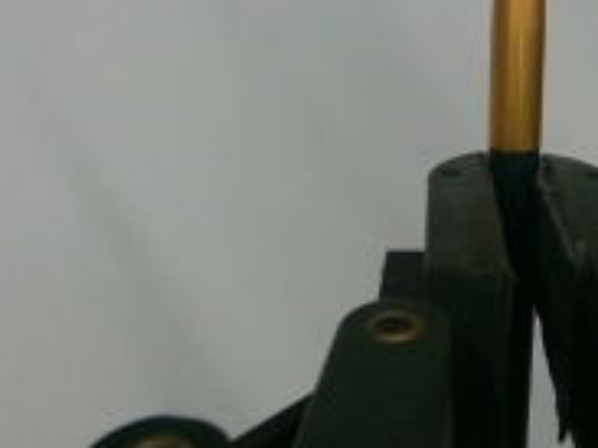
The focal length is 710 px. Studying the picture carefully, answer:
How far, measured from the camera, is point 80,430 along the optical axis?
0.671ft

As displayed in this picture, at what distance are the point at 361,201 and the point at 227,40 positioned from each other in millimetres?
68

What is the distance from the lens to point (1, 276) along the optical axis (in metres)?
0.21

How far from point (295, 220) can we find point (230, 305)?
31 millimetres

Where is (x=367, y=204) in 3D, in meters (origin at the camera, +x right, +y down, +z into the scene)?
(0.022, -0.006, 0.222)

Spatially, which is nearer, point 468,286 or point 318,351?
point 468,286

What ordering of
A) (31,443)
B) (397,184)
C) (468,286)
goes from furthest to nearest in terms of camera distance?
1. (397,184)
2. (31,443)
3. (468,286)

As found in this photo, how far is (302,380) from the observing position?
20.9 cm

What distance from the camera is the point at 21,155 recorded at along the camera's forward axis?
0.732ft

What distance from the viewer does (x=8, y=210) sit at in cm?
21.9

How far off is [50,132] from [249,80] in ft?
0.19

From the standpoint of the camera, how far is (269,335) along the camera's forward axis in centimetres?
21.2

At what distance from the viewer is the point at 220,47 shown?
23.4cm

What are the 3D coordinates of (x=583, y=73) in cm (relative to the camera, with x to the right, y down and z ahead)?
(10.1, -5.4, 23.8)

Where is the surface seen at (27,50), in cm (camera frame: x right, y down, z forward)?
(-8.0, -5.3, 23.2)

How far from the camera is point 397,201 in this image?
0.22 meters

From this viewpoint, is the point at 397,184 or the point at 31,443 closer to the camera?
the point at 31,443

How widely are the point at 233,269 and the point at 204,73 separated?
64 mm

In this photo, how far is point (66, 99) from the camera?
22.8 centimetres

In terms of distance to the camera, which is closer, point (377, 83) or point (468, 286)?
point (468, 286)

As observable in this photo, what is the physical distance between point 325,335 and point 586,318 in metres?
0.14

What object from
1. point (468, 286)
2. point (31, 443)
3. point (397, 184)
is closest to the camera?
point (468, 286)

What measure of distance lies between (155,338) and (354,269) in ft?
0.19
